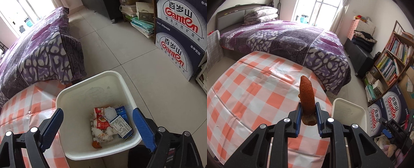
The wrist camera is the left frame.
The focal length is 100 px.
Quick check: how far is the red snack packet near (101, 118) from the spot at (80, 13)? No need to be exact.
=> 197 centimeters
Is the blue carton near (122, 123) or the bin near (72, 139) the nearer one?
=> the bin
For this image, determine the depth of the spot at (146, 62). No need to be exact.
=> 59 centimeters
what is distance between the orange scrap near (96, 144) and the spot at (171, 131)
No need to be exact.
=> 35 centimeters
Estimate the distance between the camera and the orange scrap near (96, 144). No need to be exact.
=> 37 centimeters
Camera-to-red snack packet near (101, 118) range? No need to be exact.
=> 43 centimeters
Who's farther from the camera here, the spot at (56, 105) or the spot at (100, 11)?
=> the spot at (100, 11)
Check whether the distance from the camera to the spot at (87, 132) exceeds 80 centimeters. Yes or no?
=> no
